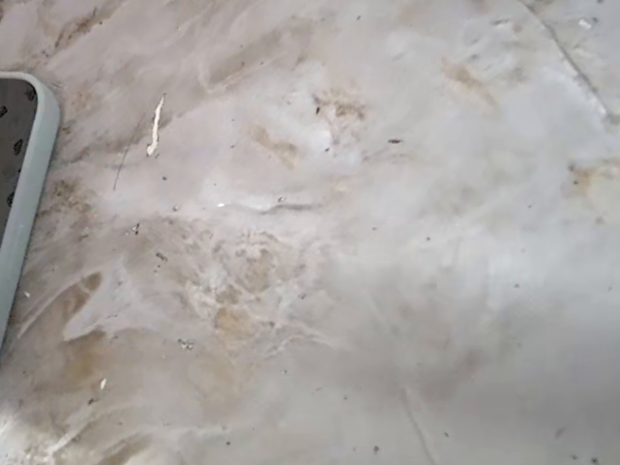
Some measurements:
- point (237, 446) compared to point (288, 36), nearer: Point (237, 446)
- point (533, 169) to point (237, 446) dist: 9.9 centimeters
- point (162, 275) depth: 18.7 centimeters
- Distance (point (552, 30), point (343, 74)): 5.3 centimeters
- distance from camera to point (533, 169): 17.5 centimeters
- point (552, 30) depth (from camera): 18.5 centimeters
